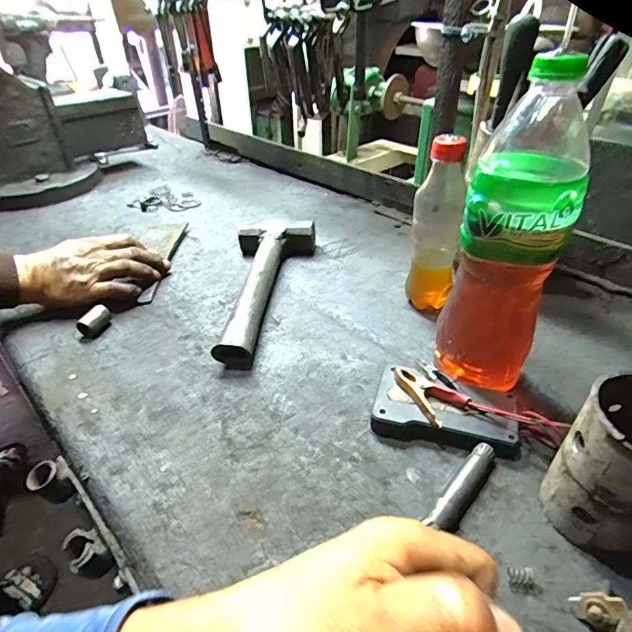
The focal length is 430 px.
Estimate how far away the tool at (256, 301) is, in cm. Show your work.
Edge pixels: (281, 222), (246, 370)
Physical size parallel to the image plane ≈ 18.8 cm
Apparent size = √((281 − 246)² + (370 − 222)²) = 152 px
Depth = focal length × physical size ÷ apparent size = 430 × 18.8 ÷ 152 = 53.2 cm
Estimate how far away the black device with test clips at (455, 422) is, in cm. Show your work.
Edge pixels: (374, 398), (519, 436)
Physical size parallel to the image plane ≈ 12.9 cm
Apparent size = √((519 − 374)² + (436 − 398)²) = 150 px
Depth = focal length × physical size ÷ apparent size = 430 × 12.9 ÷ 150 = 37.0 cm
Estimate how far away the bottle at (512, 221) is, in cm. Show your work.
Edge pixels: (570, 54), (470, 385)
Physical size parallel to the image plane ≈ 28.2 cm
Apparent size = √((570 − 470)² + (385 − 54)²) = 346 px
Depth = focal length × physical size ÷ apparent size = 430 × 28.2 ÷ 346 = 35.0 cm
